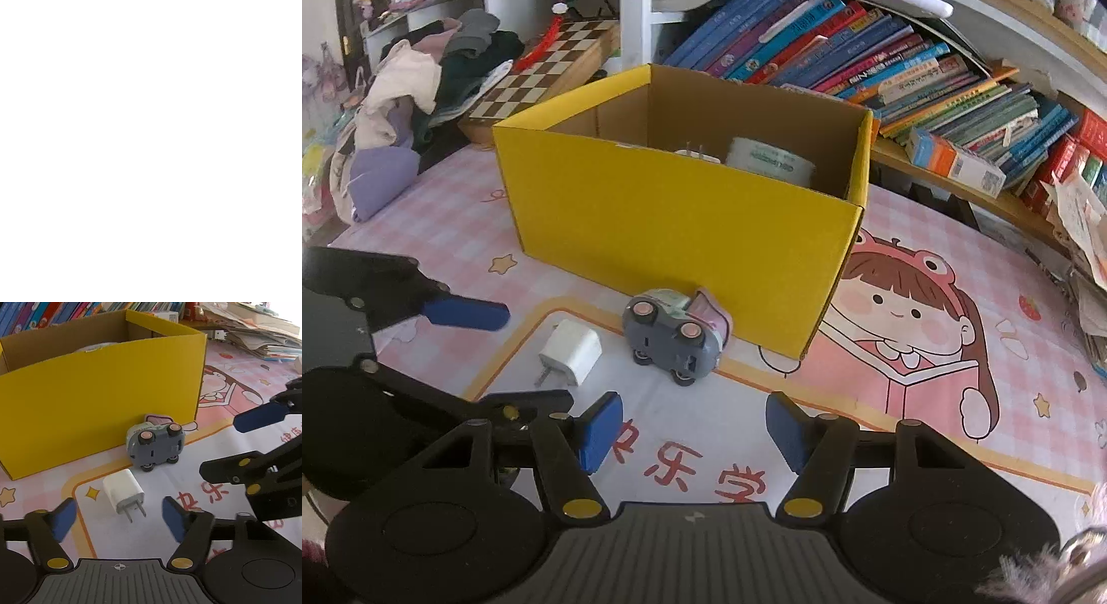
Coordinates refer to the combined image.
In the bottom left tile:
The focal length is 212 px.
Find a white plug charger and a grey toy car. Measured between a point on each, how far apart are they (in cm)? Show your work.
White plug charger: at (124, 494), depth ≈ 17.0 cm
Grey toy car: at (155, 443), depth ≈ 19.8 cm
Difference in the image plane ≈ 5.2 cm
Depth difference = 19.8 − 17.0 = 2.8 cm
Straight-line distance = √(difference in the image plane² + depth difference²) = √(5.2² + 2.8²) = 5.9 cm
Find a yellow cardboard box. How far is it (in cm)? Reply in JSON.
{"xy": [89, 402], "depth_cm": 18.7}
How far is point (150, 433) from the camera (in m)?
0.192
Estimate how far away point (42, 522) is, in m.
0.088
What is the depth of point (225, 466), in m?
0.124
